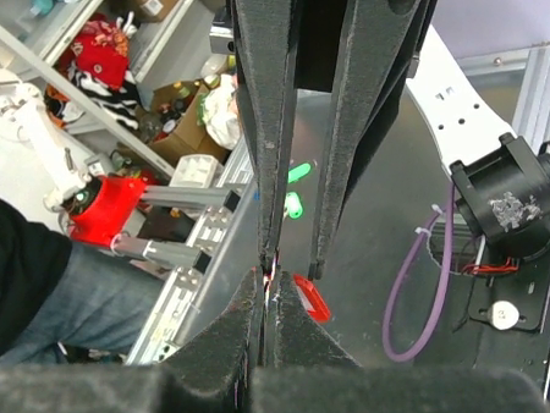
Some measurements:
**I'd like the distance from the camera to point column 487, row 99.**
About 633 millimetres

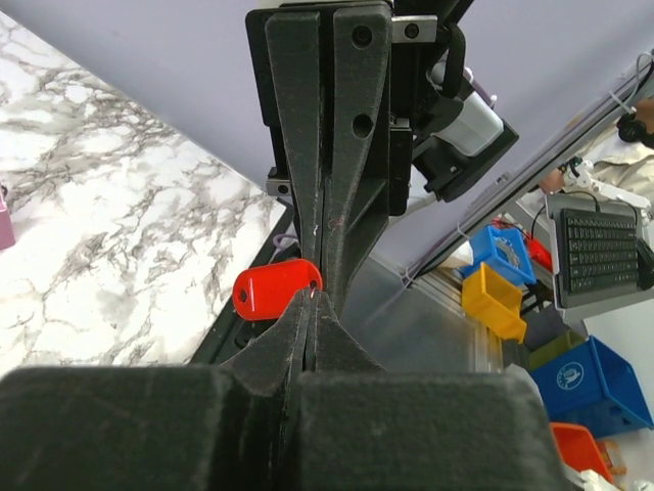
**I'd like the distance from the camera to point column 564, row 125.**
About 671 millimetres

